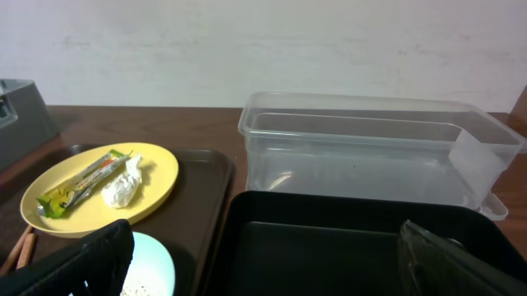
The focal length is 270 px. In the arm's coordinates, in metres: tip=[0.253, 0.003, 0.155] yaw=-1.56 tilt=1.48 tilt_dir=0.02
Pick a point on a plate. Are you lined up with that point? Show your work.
Plate: at (90, 215)
Spot straight below the gripper: below the image
Error right in the image ≈ -0.210 m
Error up in the image ≈ 0.169 m
Image right, in the arm's axes = (cos(yaw), sin(yaw)) = (cos(-1.56), sin(-1.56)) = (0.011, -1.000)
Image up, in the arm's axes = (-sin(yaw), cos(yaw)) = (1.000, 0.011)
Move = error right × image right + error up × image up = -0.210 × (0.011, -1.000) + 0.169 × (1.000, 0.011) = (0.167, 0.212) m
Goal = tip + move = (0.253, 0.003) + (0.167, 0.212) = (0.420, 0.215) m
Length of the move = √(0.167² + 0.212²) = 0.270 m
Lined up (within 0.02 m)? 0.270 ≥ 0.02, so no
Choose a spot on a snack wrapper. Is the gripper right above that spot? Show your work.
Snack wrapper: at (74, 189)
Spot straight below the gripper: below the image
Error right in the image ≈ -0.243 m
Error up in the image ≈ 0.199 m
Image right, in the arm's axes = (cos(yaw), sin(yaw)) = (cos(-1.56), sin(-1.56)) = (0.011, -1.000)
Image up, in the arm's axes = (-sin(yaw), cos(yaw)) = (1.000, 0.011)
Move = error right × image right + error up × image up = -0.243 × (0.011, -1.000) + 0.199 × (1.000, 0.011) = (0.196, 0.245) m
Goal = tip + move = (0.253, 0.003) + (0.196, 0.245) = (0.449, 0.248) m
Length of the move = √(0.196² + 0.245²) = 0.314 m
Lined up (within 0.02 m)? 0.314 ≥ 0.02, so no
